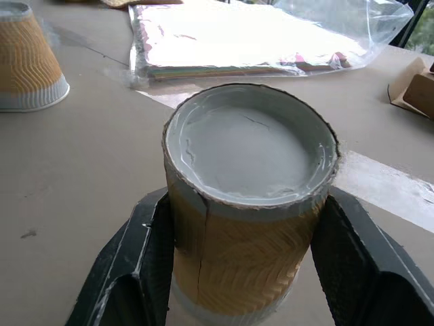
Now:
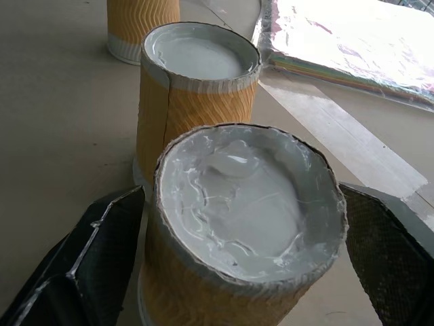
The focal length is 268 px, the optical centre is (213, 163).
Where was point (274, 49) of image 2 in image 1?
[149, 65]
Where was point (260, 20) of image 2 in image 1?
[134, 44]
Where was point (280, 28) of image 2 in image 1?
[151, 47]
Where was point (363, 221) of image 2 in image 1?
on the gripper
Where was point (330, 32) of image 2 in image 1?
[195, 39]
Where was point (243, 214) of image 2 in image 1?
moved
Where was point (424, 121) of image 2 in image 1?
[278, 85]
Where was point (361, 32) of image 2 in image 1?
[218, 32]
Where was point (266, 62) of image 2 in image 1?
[145, 77]
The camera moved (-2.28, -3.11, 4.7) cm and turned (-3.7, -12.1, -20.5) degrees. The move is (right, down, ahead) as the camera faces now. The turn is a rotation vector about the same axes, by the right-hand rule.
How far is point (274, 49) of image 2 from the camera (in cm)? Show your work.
Match in image 1: (149, 65)
Lens distortion: small
Corrected for the turn = (149, 65) rotated by (3.7, 12.1, 20.5) degrees = (246, 40)
Disparity in x = 246 - 274 = -28 px
Pixels from centre = 246 - 213 = 33 px
Depth = (focal length · move right - pixels from centre · move ahead) / disparity = (268 · (-2.28) - 33 · 4.7) / (-28) = (-611.04 - 155.1) / (-28) = -766.14 / (-28) = 27.4 cm
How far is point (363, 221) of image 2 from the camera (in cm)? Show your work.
Match in image 1: it moves with the camera, so can't triangulate
Estimated depth ≈ 7.8 cm
